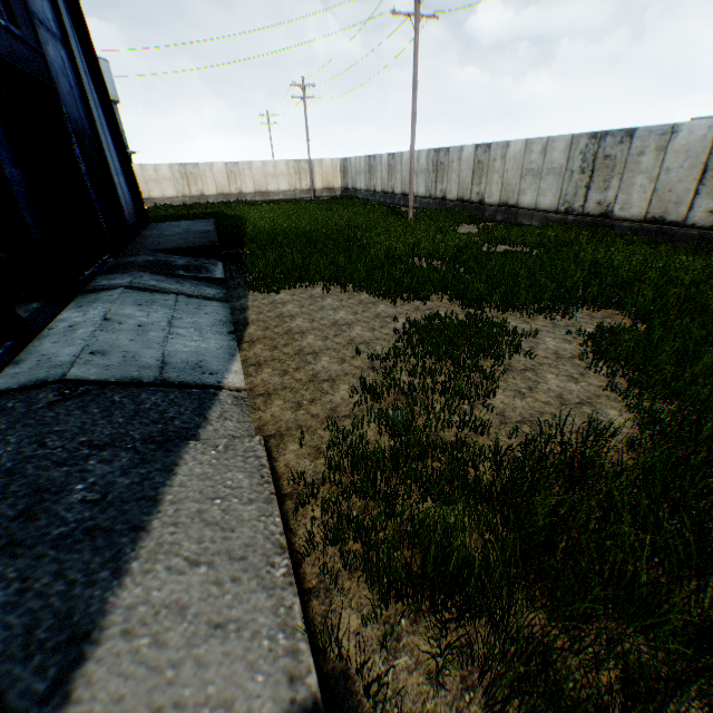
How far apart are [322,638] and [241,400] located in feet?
10.7

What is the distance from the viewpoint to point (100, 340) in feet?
18.6

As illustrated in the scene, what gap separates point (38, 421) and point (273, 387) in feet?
8.89

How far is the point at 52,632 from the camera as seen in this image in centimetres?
217

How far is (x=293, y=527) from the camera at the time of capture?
3322mm

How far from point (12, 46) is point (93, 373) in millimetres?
8230

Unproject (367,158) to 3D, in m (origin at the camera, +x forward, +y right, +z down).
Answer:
(32.09, 0.95, -17.80)

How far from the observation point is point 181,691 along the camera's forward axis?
2.03m

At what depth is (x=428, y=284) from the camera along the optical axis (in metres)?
8.77

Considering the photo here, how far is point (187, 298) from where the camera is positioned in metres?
8.59

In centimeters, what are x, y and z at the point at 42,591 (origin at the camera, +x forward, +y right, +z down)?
(236, -208, 155)

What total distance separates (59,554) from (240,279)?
30.7 feet

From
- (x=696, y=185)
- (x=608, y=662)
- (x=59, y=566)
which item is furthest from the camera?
(x=696, y=185)

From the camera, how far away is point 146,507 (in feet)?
10.1

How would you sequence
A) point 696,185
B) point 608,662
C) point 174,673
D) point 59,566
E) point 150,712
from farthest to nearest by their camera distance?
point 696,185 → point 59,566 → point 608,662 → point 174,673 → point 150,712

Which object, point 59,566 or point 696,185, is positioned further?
point 696,185

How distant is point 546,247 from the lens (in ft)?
41.1

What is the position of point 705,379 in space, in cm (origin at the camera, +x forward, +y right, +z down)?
(494, 484, 32)

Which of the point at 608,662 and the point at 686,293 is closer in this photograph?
the point at 608,662

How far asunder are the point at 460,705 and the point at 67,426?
14.2 feet

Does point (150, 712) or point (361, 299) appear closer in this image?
point (150, 712)

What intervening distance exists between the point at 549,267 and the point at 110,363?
990 centimetres

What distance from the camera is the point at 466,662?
2348mm
